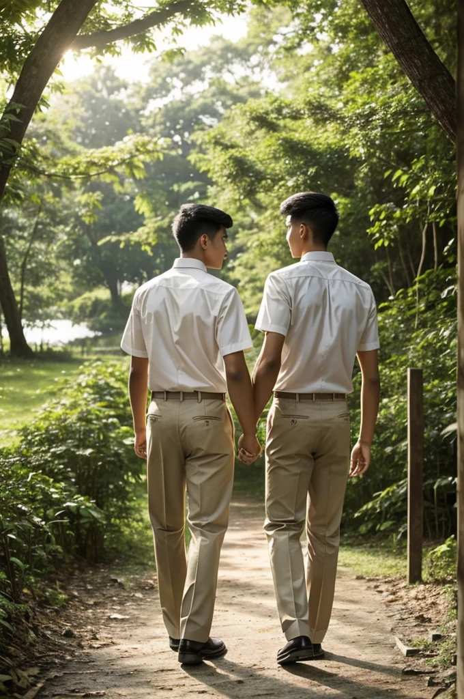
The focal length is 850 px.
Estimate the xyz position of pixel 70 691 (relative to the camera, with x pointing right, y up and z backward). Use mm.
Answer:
(-707, -1496, -3705)

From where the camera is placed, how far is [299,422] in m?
3.99

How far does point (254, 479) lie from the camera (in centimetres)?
1349

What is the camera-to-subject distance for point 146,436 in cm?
430

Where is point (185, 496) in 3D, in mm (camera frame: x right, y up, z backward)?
(-236, -743, -4273)

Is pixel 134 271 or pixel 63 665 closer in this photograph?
pixel 63 665

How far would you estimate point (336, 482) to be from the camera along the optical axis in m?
4.14

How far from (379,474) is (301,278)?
4769 millimetres

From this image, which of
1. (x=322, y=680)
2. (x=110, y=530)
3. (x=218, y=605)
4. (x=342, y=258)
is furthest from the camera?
(x=342, y=258)

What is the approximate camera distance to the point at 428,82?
4289 millimetres

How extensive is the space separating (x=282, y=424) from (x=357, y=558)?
150 inches

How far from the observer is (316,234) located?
4172 mm

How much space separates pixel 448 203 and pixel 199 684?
4.53m

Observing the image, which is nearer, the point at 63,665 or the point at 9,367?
the point at 63,665

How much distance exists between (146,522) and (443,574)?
404 centimetres

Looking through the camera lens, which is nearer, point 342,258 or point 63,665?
point 63,665

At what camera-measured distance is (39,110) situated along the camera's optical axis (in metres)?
7.04

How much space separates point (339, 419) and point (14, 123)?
2847 millimetres

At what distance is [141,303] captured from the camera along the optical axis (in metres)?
4.16

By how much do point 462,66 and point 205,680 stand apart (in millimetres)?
2723

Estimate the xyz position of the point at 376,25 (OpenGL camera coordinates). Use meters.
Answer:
(0.74, 1.67, -4.36)

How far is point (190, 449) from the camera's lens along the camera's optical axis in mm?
4023

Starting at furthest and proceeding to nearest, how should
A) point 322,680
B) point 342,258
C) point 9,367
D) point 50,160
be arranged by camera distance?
point 9,367 > point 342,258 > point 50,160 > point 322,680
